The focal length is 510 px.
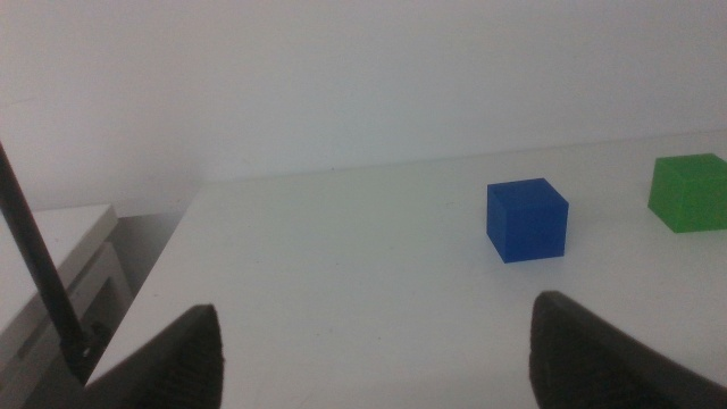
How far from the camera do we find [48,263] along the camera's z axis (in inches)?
17.18

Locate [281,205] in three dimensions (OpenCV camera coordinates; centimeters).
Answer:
(-9.4, 0.0, 58.9)

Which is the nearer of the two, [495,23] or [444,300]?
[444,300]

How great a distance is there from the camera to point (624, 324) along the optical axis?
1.176ft

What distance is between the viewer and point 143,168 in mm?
649

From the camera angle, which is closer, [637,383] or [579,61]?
[637,383]

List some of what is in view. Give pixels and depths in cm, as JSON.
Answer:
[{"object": "green cube", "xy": [690, 192], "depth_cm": 43.9}, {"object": "blue cube", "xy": [528, 219], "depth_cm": 42.1}, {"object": "thin dark rod", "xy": [40, 267], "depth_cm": 43.2}]

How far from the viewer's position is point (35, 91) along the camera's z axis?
1.967ft

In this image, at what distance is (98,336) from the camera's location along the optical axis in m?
0.460

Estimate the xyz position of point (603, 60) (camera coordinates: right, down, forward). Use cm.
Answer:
(27.7, -16.6, 59.5)

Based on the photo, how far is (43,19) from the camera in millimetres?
562

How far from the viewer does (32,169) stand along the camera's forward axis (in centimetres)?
64.7

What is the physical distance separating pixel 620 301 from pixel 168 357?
0.367m

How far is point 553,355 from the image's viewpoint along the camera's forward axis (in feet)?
0.348

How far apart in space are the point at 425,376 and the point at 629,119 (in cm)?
46.1

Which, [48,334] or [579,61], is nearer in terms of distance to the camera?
[48,334]

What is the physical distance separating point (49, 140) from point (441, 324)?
1.744 feet

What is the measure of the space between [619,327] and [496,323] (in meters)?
0.081
